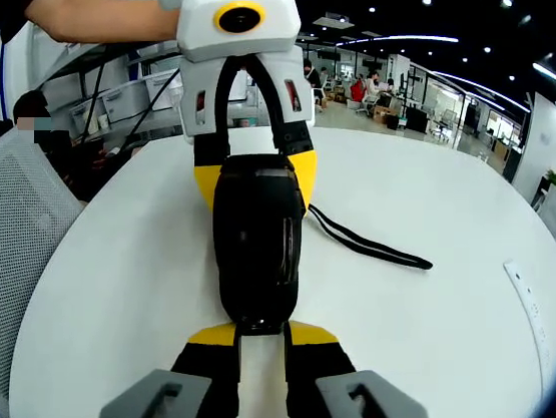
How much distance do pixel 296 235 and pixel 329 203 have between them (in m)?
0.143

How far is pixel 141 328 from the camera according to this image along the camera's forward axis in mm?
107

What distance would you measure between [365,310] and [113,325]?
0.609 ft

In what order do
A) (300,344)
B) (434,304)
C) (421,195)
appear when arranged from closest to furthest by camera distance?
(300,344) → (434,304) → (421,195)

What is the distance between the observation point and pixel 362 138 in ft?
1.428

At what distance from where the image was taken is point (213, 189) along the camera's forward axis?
0.443 ft

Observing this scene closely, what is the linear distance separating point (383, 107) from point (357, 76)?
1661 mm

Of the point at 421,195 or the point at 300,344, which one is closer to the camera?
the point at 300,344

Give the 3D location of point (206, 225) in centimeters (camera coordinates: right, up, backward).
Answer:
(-6.9, -1.5, -19.7)

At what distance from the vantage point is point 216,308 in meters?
0.129

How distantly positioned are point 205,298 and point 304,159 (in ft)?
0.390

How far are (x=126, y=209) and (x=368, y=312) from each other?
0.277 m

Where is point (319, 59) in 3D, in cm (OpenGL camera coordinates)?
(110.4, 383.3, -437.4)

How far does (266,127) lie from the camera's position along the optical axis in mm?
460

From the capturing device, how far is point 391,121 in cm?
358.7

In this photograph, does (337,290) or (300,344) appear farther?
(337,290)

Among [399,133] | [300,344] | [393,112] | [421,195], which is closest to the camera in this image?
[300,344]

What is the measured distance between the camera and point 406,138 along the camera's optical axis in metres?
0.500

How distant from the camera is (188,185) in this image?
25.5cm

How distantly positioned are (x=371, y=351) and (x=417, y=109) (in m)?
5.056

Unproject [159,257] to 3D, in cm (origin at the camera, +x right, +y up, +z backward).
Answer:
(-10.3, -4.1, -16.0)

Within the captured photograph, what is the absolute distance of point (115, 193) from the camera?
24.4cm

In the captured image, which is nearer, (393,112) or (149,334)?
(149,334)
